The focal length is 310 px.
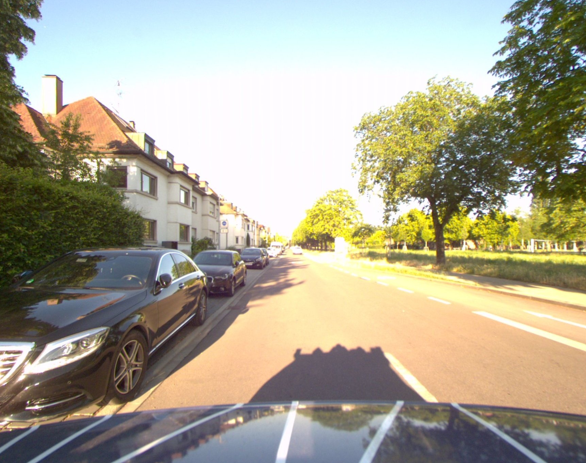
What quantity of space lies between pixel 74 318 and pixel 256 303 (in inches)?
249

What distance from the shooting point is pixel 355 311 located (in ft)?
25.2

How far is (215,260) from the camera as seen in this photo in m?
10.3

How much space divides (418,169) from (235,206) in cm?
4660

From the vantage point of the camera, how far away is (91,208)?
9.32 meters

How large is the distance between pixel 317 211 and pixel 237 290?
4545cm

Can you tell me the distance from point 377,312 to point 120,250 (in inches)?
346

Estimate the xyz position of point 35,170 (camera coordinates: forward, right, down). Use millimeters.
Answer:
(8769, -7152, -1686)

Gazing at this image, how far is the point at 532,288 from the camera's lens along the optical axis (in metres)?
9.96

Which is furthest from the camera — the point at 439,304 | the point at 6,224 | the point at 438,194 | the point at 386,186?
the point at 386,186

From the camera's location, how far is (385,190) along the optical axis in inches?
735

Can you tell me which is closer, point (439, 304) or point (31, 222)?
point (31, 222)

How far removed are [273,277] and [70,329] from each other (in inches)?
534

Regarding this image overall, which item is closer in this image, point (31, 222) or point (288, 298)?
point (31, 222)

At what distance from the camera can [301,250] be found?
61.7 meters

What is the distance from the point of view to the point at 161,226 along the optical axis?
22.3 metres

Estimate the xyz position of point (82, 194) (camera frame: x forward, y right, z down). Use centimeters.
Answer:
(930, -622, -109)

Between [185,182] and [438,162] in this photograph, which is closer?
[438,162]

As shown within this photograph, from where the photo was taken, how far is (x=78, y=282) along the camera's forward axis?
4727 millimetres

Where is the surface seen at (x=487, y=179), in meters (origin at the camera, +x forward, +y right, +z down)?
(15.20, 9.50, -2.49)

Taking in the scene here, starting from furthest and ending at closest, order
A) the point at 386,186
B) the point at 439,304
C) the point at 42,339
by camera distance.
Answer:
the point at 386,186 > the point at 439,304 > the point at 42,339

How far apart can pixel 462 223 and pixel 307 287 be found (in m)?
61.4

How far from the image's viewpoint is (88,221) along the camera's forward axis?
905 cm
